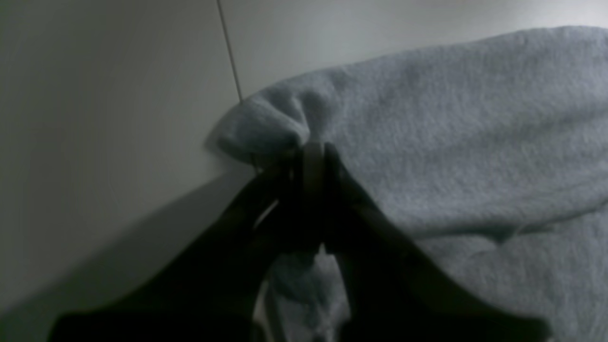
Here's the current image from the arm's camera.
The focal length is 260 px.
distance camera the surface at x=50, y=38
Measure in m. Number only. 0.112
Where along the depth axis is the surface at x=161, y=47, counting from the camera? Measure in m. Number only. 0.117
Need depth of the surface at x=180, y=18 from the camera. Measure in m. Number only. 0.120
